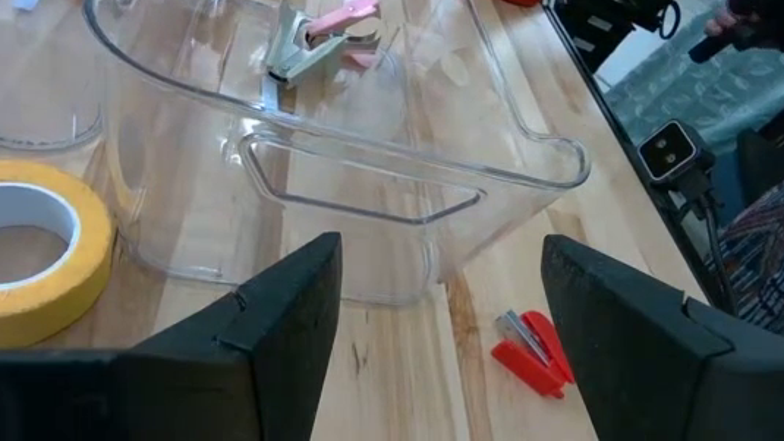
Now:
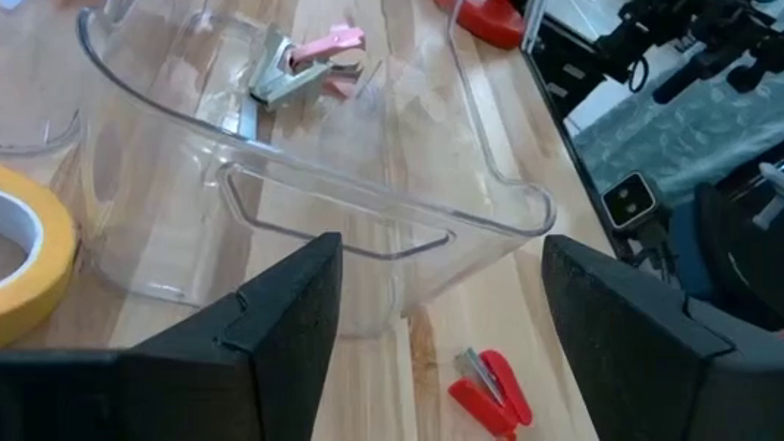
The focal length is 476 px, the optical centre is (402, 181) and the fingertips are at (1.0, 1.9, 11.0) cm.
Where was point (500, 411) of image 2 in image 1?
[546, 370]
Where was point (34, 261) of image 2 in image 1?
[74, 250]
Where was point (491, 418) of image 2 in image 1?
[537, 378]
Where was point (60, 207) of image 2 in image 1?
[95, 197]
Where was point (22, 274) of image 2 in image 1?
[64, 263]
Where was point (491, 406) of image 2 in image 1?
[536, 366]
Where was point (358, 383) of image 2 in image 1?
[399, 350]
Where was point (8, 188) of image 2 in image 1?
[43, 182]
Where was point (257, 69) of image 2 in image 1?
[273, 47]
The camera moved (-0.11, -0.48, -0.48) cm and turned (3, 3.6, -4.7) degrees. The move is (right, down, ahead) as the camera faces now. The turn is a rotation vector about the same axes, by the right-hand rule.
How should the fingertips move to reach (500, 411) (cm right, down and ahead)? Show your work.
Same point in image 1: (546, 370)
Lens distortion: small
With the camera's turn undone = (546, 370) rotated by (-3, -3.6, 4.7) degrees = (500, 406)
Parallax in y = 406 - 411 = -5 px, too small to triangulate
Estimated depth ≈ 24.1 cm
Right of the camera = (x - centre x) · depth / focal length = (500 - 402) · 24.1 / 476 = 5.0 cm
Down from the camera = (y - centre y) · depth / focal length = (411 - 181) · 24.1 / 476 = 11.6 cm
From the fingertips = (right, down, depth) - fingertips = (5.0, 11.6, 24.1) - (1.0, 1.9, 11.0) = (4.0, 9.7, 13.1) cm
Between the fingers? no
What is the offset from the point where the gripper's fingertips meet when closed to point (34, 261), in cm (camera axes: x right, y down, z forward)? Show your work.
Same point in image 1: (74, 250)
Lens distortion: small
With the camera's turn undone = (74, 250) rotated by (-3, -3.6, 4.7) degrees = (19, 250)
Parallax in x = 19 - 34 = -15 px
Pixels from centre = 19 - 402 = -383 px
Depth = (focal length · move right - pixels from centre · move ahead) / parallax = (476 · (-0.11) - (-383) · (-0.48)) / (-15) = (-52.36 - 183.84) / (-15) = -236.2 / (-15) = 15.7 cm
Right of the camera ≈ -12.3 cm
Down from the camera ≈ 2.7 cm
From the fingertips = (right, down, depth) - fingertips = (-12.3, 2.7, 15.7) - (1.0, 1.9, 11.0) = (-13.3, 0.8, 4.7) cm
Between the fingers? no
